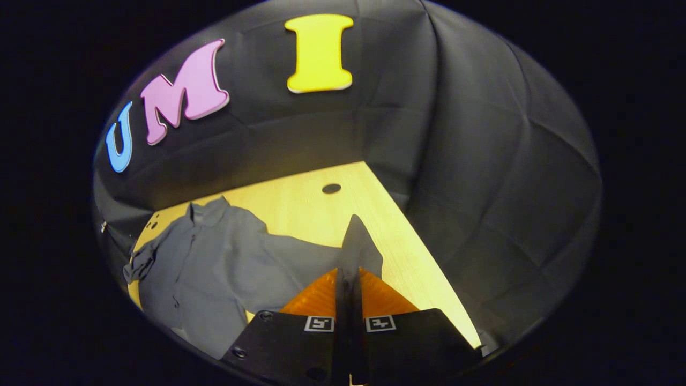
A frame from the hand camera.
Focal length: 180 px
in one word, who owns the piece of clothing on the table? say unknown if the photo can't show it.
unknown
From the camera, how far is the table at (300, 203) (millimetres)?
422
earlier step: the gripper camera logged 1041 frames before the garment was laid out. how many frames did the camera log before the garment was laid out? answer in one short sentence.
it logged 1041 frames.
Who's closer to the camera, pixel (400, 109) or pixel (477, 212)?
pixel (477, 212)
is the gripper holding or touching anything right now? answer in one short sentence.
it doesn't look like it's holding anything, but i can't tell for sure whether it's touching the dark cloth near it.
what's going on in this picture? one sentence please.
a gripper with orange parts is over a light wooden table with a dark grey garment spread on it, in front of a black cloth backdrop with colorful letters.
